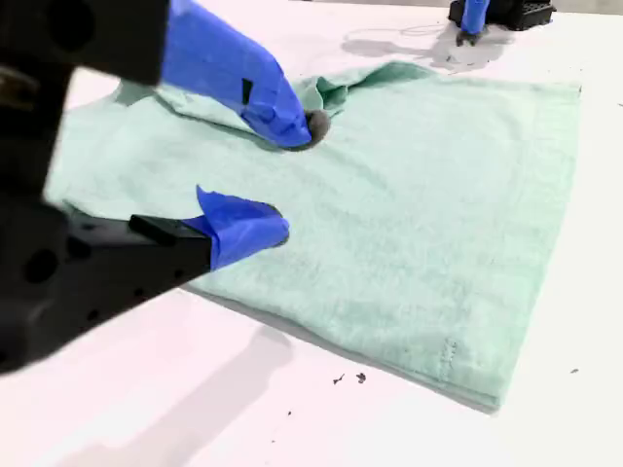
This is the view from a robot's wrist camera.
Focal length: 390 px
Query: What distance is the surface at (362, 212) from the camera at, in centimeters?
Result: 29.1 cm
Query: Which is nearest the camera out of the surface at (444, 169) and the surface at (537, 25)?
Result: the surface at (444, 169)
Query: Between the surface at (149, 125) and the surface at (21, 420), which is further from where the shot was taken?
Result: the surface at (149, 125)
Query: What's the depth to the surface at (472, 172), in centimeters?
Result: 30.3 cm
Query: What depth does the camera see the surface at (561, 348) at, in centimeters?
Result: 21.3 cm
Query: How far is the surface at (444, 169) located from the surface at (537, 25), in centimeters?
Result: 32.9 cm
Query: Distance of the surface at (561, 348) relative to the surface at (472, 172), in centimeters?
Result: 14.6 cm
